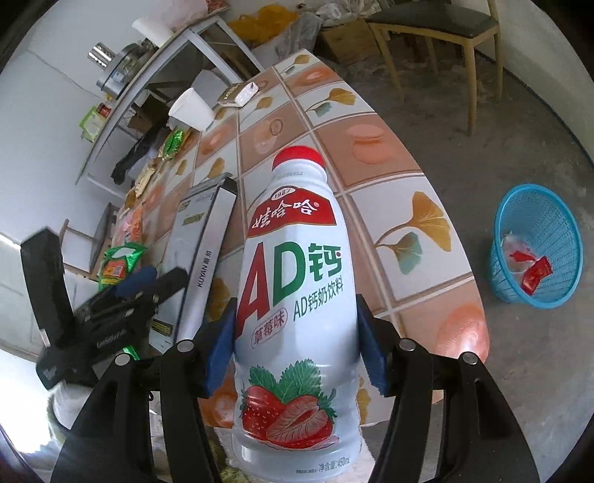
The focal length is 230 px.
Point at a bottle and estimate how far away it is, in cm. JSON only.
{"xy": [297, 297], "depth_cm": 9.7}
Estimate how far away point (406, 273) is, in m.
0.133
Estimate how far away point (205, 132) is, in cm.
39.5
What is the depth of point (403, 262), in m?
0.137
